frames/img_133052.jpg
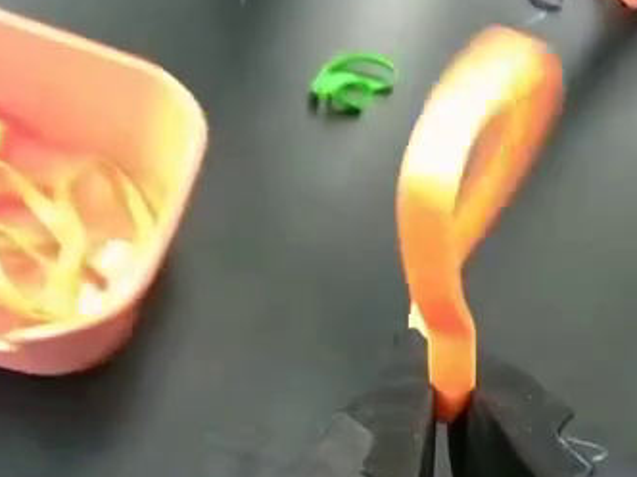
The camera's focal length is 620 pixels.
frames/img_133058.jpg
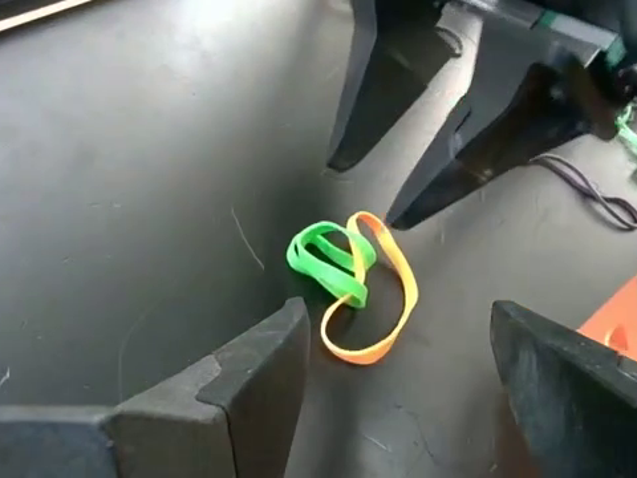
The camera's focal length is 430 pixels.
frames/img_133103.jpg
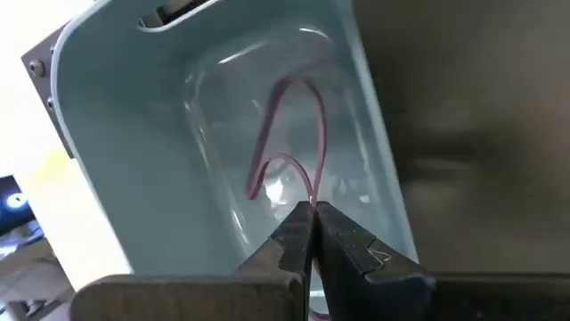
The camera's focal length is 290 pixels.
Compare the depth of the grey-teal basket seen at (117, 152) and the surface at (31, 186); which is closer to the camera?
the grey-teal basket seen at (117, 152)
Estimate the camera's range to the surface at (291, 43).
128 millimeters
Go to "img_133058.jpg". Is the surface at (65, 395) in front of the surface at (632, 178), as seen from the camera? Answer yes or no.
yes
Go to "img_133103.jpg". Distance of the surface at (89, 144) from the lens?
107 millimeters
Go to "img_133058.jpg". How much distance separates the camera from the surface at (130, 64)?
233 millimeters
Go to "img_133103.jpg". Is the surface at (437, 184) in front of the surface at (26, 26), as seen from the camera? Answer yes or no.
yes
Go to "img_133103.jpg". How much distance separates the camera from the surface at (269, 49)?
132 millimeters
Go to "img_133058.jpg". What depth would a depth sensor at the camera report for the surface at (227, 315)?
163 millimeters
